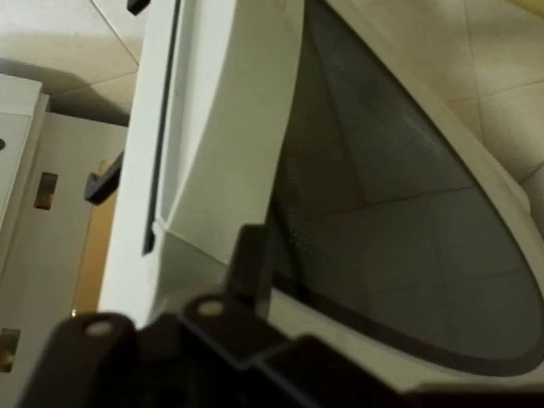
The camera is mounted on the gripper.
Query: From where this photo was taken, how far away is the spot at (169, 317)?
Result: 0.122 metres
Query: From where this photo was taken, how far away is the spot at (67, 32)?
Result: 0.397 metres
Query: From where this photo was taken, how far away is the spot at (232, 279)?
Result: 0.131 metres
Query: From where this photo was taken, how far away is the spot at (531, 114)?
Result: 0.462 metres
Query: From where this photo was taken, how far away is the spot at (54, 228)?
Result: 0.383 metres
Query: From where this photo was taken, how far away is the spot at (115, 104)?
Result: 0.451 metres
